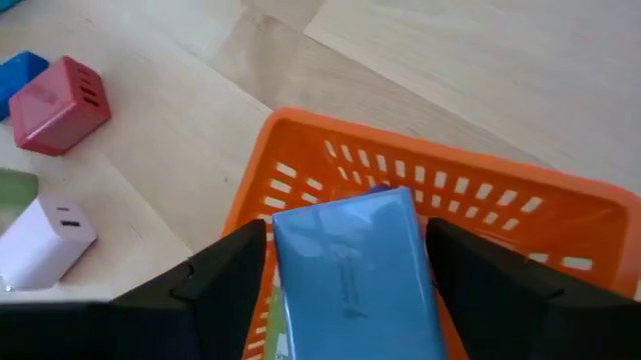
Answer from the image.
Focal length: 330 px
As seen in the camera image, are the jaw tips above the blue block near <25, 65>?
No.
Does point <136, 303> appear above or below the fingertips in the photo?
In the photo, point <136, 303> is below the fingertips.
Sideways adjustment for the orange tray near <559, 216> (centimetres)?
That's 6.4 centimeters right.
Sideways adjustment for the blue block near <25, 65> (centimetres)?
That's 24.0 centimeters left.
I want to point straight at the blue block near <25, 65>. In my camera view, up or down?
Up in the wrist-cam view.
